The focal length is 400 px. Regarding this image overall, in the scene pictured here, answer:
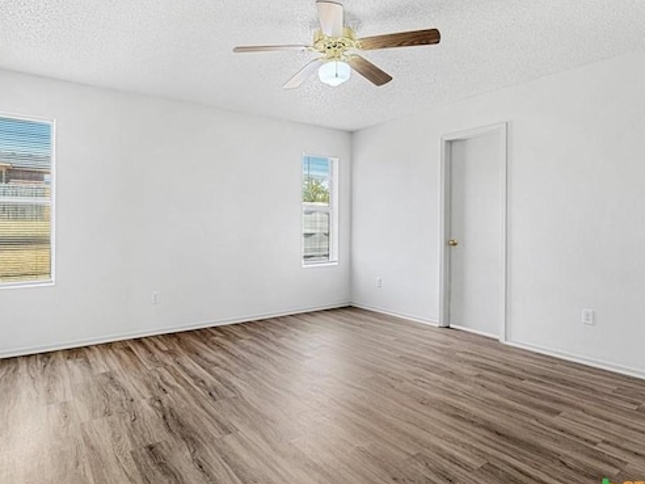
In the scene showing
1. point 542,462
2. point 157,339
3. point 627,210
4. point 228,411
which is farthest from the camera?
point 157,339

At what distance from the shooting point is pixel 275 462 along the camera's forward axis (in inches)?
79.1

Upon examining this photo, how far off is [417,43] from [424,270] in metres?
3.04

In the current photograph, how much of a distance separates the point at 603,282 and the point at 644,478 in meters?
1.91

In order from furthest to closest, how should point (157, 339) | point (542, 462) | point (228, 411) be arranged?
1. point (157, 339)
2. point (228, 411)
3. point (542, 462)

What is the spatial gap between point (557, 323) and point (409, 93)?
8.64 ft

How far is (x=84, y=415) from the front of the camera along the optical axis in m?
2.41

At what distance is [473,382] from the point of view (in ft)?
10.4

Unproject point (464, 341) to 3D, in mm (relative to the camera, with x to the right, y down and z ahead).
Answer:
(1450, 1025, 4282)

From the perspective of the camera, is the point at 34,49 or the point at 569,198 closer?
the point at 34,49

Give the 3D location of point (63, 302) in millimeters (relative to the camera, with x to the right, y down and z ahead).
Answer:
(-2513, 584, 3683)

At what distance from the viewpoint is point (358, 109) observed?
4789 millimetres

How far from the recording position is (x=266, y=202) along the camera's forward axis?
5141 mm

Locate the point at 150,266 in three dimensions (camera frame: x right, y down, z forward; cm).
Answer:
(-188, 27, 420)

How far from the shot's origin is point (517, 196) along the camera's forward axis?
13.6 ft

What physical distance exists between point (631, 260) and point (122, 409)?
3.97 m

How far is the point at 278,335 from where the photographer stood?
437 cm

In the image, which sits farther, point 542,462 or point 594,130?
point 594,130

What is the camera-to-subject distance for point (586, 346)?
367 cm

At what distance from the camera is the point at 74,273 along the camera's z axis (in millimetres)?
3729

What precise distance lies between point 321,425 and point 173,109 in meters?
3.61

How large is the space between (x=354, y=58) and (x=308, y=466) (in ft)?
8.09
